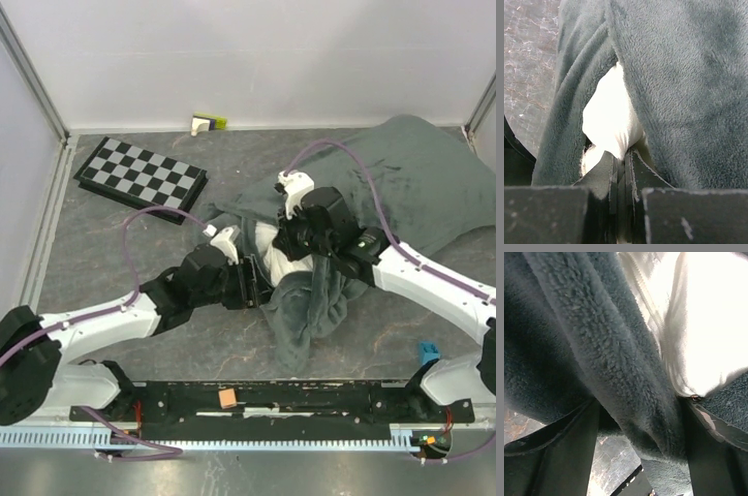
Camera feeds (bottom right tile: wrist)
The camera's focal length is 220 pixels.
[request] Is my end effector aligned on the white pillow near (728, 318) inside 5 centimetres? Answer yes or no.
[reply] No
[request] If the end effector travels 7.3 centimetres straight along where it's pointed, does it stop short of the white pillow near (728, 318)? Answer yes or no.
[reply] No
